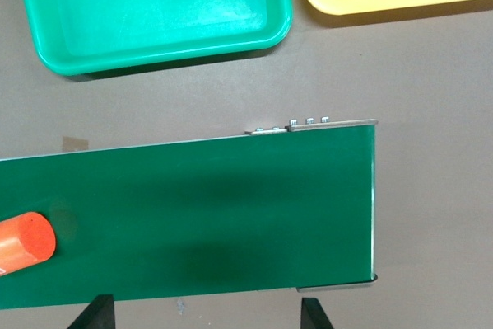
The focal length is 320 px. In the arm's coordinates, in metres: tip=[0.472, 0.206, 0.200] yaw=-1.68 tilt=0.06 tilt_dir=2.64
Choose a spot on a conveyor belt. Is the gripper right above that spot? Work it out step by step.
Conveyor belt: pixel (212, 221)
Where the gripper would land: (221, 228)
Error right in the image ≈ -0.009 m
Error up in the image ≈ 0.007 m
Image right, in the arm's axes = (cos(yaw), sin(yaw)) = (cos(-1.68), sin(-1.68)) = (-0.109, -0.994)
Image up, in the arm's axes = (-sin(yaw), cos(yaw)) = (0.994, -0.109)
Move = error right · image right + error up · image up = -0.009 · (-0.109, -0.994) + 0.007 · (0.994, -0.109) = (0.008, 0.008) m
Goal = tip + move = (0.472, 0.206) + (0.008, 0.008) = (0.480, 0.214) m
Length of the move = √(0.008² + 0.008²) = 0.011 m
Lined up (within 0.02 m)? 0.011 < 0.02, so yes
